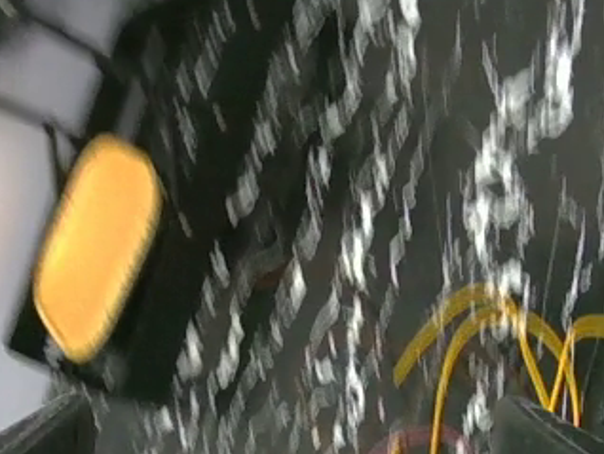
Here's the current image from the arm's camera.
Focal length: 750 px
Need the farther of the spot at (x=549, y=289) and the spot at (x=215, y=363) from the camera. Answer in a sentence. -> The spot at (x=215, y=363) sits farther back.
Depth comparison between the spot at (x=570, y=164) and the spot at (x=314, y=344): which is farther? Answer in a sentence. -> The spot at (x=314, y=344) is more distant.
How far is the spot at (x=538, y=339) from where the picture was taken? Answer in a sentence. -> I'd say 16.6 inches.
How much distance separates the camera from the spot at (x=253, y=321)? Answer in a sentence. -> The camera is 23.7 inches from the spot at (x=253, y=321).
